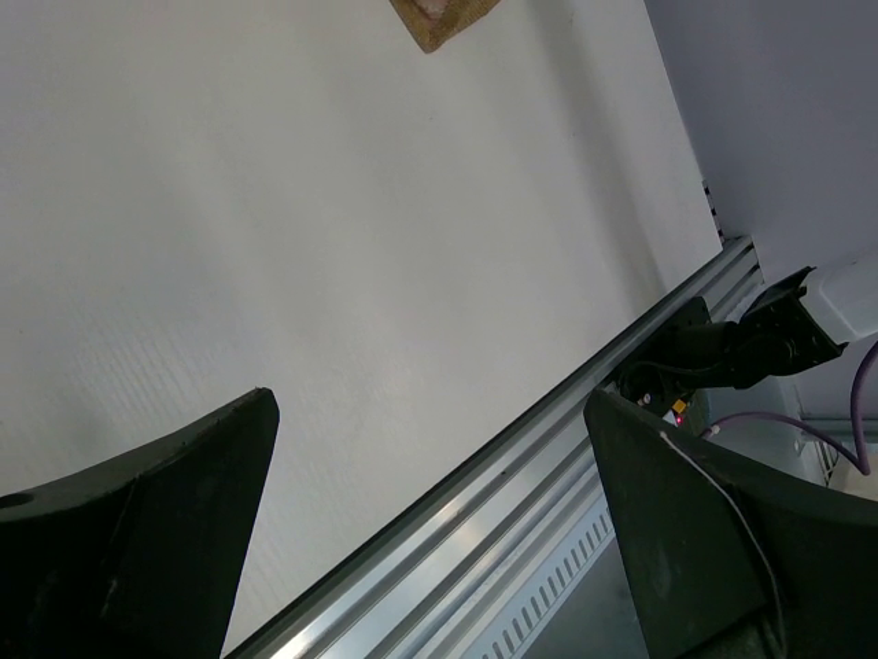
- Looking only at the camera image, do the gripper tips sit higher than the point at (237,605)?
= yes
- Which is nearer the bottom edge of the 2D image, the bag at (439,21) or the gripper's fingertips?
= the gripper's fingertips
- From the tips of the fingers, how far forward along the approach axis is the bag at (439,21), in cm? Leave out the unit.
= 33.2
